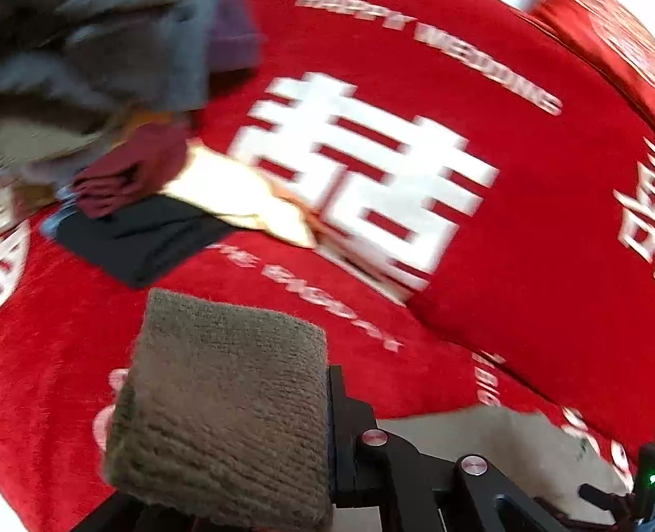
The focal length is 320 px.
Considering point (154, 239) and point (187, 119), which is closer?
point (154, 239)

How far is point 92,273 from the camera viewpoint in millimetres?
255

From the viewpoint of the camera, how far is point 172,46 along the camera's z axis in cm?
29.4

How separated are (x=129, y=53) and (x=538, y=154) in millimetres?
533

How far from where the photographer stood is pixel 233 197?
40.0 cm

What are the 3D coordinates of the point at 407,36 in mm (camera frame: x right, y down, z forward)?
(118, -340, 366)

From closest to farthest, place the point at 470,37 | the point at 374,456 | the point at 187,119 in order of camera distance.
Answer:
1. the point at 374,456
2. the point at 470,37
3. the point at 187,119

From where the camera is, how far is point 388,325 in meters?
0.41

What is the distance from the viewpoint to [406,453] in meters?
0.07

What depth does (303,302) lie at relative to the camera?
36.1 centimetres

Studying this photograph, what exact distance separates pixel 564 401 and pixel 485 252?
1.030 ft

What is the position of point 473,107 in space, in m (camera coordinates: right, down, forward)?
(0.204, -0.226, 0.372)

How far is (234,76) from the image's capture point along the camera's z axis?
432 mm

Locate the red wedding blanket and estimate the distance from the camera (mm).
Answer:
(549, 261), 373 mm

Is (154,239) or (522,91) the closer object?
(154,239)

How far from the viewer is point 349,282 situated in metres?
0.45

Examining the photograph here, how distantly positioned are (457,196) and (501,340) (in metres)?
0.22

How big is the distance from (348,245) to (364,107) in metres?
0.20
